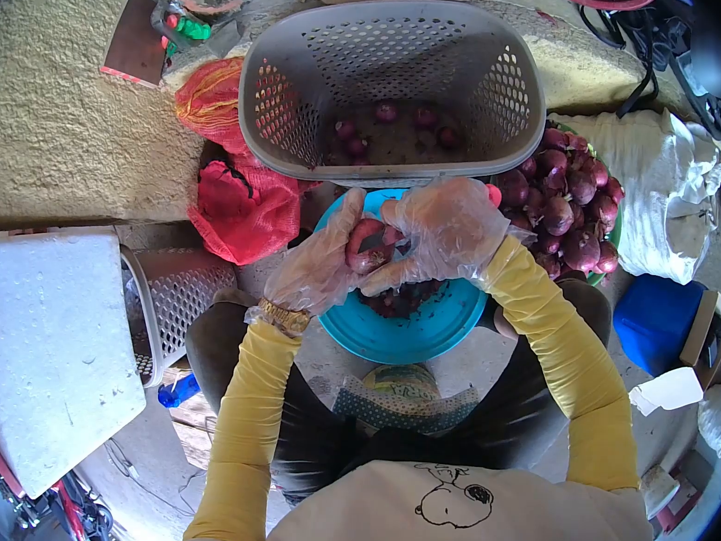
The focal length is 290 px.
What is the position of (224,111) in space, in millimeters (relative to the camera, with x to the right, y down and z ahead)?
(-263, -316, 457)

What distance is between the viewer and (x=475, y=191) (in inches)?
9.35

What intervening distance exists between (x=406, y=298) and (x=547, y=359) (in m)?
0.534

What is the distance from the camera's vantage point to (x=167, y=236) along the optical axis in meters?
0.833

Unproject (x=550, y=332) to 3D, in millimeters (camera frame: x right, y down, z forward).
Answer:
(180, 58, 224)

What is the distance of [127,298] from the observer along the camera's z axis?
669 millimetres

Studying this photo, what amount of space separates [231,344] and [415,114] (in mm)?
691

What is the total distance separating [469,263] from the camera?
0.808 ft

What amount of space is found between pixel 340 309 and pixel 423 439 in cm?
39.4

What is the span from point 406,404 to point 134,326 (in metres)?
0.854

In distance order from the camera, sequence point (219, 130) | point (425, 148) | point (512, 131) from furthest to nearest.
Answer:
point (425, 148)
point (219, 130)
point (512, 131)

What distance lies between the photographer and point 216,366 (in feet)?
0.917

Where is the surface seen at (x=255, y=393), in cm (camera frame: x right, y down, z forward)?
(-10.6, 12.5, 25.8)

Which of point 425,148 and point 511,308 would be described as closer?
point 511,308

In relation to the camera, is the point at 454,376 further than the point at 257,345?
Yes

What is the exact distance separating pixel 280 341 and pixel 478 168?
0.313 meters

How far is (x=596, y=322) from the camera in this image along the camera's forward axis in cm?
24.3

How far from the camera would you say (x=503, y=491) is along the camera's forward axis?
18.2 centimetres

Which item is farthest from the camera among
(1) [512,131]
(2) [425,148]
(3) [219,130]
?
(2) [425,148]

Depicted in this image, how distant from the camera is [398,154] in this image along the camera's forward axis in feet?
2.348

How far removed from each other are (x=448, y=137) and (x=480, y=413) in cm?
61.5

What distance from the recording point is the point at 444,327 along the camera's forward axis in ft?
2.068

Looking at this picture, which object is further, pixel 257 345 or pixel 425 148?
pixel 425 148
